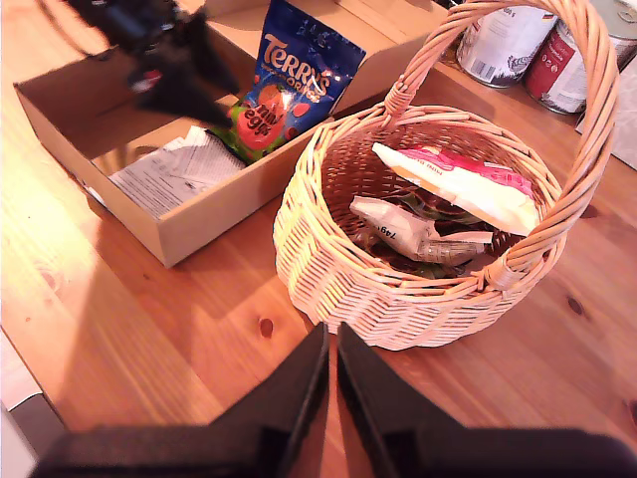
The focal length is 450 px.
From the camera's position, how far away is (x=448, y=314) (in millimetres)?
306

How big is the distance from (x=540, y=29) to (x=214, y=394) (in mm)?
570

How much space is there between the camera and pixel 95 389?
12.83 inches

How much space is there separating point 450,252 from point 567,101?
40.7 centimetres

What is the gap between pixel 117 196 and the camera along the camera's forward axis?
355 millimetres

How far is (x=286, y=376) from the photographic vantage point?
9.6 cm

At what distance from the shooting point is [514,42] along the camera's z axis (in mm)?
578

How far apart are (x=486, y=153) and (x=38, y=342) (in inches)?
15.65

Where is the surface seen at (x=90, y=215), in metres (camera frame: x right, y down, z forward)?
(-0.210, -0.023, 0.405)

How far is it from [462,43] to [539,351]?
440 millimetres

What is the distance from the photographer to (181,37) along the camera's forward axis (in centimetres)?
42.2

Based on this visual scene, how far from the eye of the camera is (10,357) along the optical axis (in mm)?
328

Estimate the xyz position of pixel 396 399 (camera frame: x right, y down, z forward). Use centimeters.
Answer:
(1.4, 3.0, 8.6)

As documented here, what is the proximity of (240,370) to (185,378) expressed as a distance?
0.041 metres

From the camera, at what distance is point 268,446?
58 mm

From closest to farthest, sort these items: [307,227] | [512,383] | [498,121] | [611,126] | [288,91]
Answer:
[611,126], [307,227], [512,383], [288,91], [498,121]

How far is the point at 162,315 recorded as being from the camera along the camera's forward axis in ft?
1.198

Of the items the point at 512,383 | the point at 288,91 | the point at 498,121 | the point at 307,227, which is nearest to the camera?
the point at 307,227

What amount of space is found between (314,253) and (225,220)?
0.387 feet

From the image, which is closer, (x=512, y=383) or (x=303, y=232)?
(x=303, y=232)

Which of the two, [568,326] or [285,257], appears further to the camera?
[568,326]

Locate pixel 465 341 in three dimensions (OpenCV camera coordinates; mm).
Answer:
(124, 88, 399)

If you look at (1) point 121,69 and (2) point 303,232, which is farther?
(1) point 121,69
